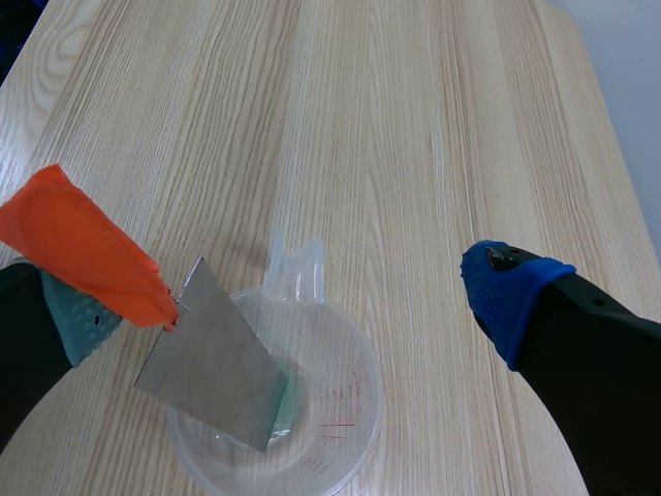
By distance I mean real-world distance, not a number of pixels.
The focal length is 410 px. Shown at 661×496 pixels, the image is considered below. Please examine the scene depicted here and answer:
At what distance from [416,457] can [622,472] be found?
0.219 metres

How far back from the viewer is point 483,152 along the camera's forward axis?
0.399 meters

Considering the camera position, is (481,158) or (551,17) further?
(551,17)

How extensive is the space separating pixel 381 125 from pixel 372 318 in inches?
7.23

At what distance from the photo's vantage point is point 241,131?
327 mm

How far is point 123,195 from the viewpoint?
10.95 inches

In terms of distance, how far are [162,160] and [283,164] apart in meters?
0.090

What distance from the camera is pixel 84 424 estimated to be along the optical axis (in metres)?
0.218

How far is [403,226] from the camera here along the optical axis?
1.096ft

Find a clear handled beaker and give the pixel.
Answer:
(351, 419)

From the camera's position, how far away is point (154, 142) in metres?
0.302

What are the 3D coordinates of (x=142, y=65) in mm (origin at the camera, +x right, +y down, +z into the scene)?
(-159, -147, 327)

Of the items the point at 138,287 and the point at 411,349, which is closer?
the point at 138,287

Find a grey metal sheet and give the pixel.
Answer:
(213,366)

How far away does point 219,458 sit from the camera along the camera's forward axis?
230mm

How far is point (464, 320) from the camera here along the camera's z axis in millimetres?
314

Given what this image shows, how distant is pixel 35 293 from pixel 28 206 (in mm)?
19

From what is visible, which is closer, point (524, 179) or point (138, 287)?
point (138, 287)

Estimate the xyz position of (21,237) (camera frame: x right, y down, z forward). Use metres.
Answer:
(-0.058, -0.002, 0.073)
